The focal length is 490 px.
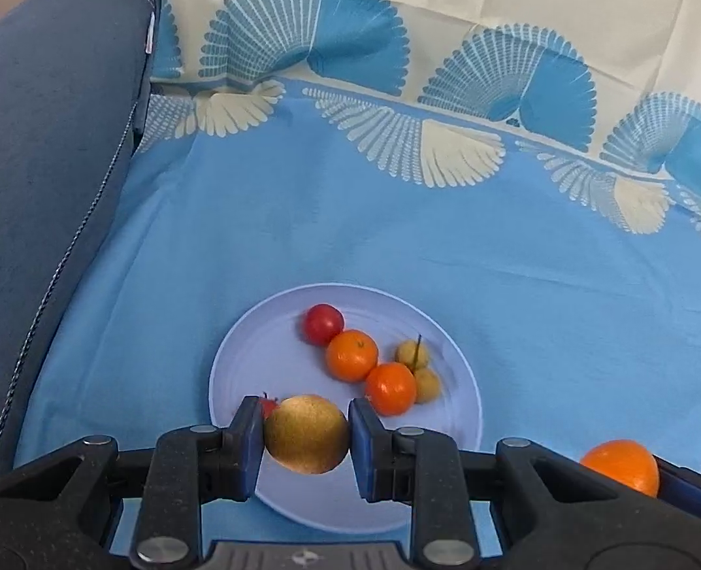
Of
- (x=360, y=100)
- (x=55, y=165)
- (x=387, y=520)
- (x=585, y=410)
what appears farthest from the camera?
(x=360, y=100)

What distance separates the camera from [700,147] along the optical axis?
619mm

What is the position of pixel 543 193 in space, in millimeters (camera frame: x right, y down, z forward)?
(241, -112, 563)

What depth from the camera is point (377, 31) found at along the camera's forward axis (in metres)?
0.524

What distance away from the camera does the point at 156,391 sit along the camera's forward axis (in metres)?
0.308

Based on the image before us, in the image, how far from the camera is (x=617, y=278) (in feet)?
1.647

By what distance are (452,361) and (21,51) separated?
17.62 inches

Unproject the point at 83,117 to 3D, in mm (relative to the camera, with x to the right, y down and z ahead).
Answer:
(-222, -143, 348)

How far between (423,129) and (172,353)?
1.295 feet

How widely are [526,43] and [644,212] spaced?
0.283m

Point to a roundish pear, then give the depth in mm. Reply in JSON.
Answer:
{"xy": [306, 433], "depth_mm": 132}

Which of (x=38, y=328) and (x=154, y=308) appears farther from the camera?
(x=154, y=308)

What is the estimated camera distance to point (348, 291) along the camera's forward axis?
387 mm

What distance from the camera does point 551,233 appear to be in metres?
0.522

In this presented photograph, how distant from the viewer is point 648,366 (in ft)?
1.415

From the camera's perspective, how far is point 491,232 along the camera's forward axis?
1.643 ft

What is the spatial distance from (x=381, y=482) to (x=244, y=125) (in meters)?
0.484

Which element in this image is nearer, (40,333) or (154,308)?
(40,333)
